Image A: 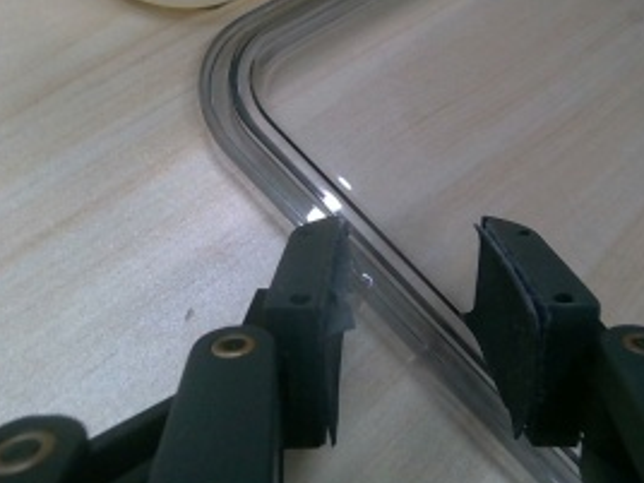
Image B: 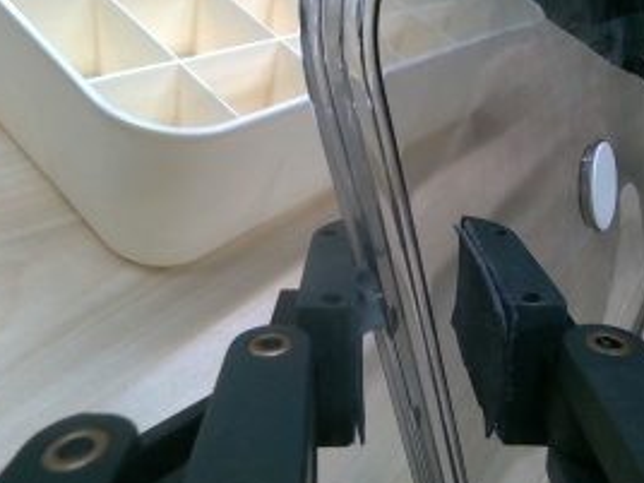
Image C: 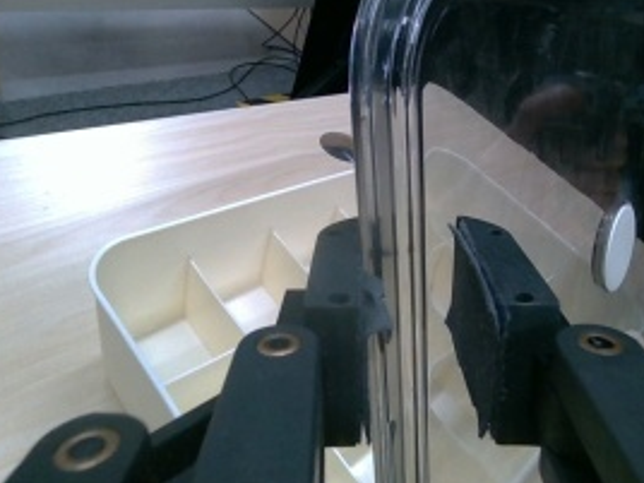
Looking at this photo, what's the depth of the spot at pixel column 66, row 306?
31.6 cm
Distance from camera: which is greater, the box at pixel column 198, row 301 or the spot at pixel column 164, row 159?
the spot at pixel column 164, row 159
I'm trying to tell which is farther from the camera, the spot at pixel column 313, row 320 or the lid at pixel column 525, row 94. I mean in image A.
the lid at pixel column 525, row 94
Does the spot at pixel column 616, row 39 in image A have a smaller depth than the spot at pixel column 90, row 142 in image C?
yes
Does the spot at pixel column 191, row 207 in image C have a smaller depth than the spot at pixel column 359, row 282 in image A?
no
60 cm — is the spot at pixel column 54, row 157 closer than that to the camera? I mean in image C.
yes
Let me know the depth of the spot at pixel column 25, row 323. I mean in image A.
10.3 cm
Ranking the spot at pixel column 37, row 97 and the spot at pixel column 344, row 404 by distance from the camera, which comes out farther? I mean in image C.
the spot at pixel column 37, row 97
